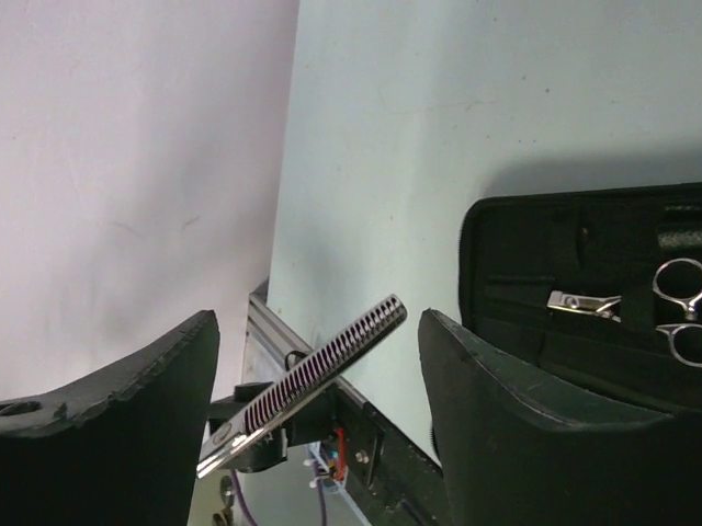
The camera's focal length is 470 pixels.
Input: Is the distance from the camera to point x=547, y=261 smaller than the distance from the camera to point x=657, y=175? Reply YES or NO.
Output: NO
Input: Distance of point x=517, y=80 from the lens? Answer in meters. Leave out the unit.
Output: 0.352
Input: Depth reading at point x=17, y=437? Answer in meters. Leave out the unit.
Output: 0.048
